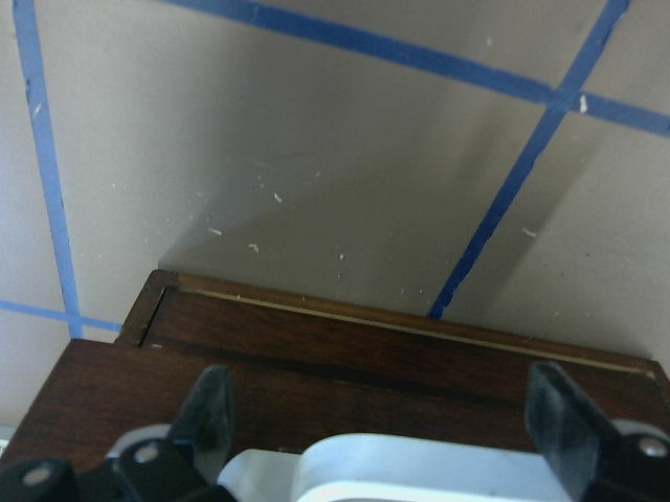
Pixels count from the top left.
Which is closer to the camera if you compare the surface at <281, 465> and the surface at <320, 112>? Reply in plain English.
The surface at <281, 465> and the surface at <320, 112> differ in depth, and the closer of them is the surface at <281, 465>.

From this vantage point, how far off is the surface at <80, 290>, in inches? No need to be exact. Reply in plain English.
Along the camera's viewing axis, the surface at <80, 290> is 13 in out.

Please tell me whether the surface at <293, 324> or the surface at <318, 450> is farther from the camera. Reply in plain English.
Of the surface at <293, 324> and the surface at <318, 450>, the one with the larger depth is the surface at <293, 324>.

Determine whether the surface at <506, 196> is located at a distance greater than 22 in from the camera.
no

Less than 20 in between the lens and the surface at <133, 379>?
yes

